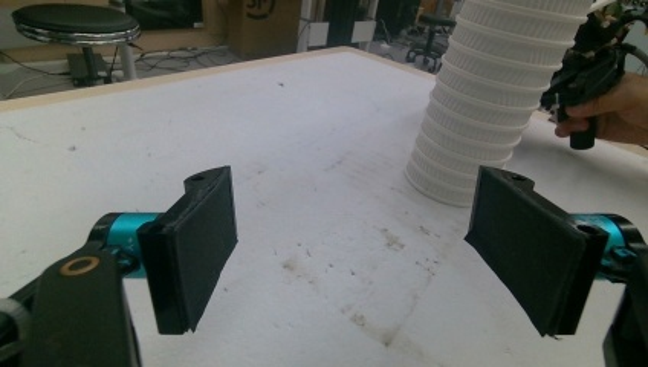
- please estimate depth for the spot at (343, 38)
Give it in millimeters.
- 1396 mm
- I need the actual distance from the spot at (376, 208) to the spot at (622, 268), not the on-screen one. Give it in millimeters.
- 191 mm
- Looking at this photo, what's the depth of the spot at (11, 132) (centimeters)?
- 27.0 cm
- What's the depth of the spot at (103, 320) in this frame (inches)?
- 1.9 in
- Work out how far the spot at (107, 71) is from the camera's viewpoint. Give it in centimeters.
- 184.9 cm
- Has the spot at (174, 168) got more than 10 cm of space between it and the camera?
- Yep
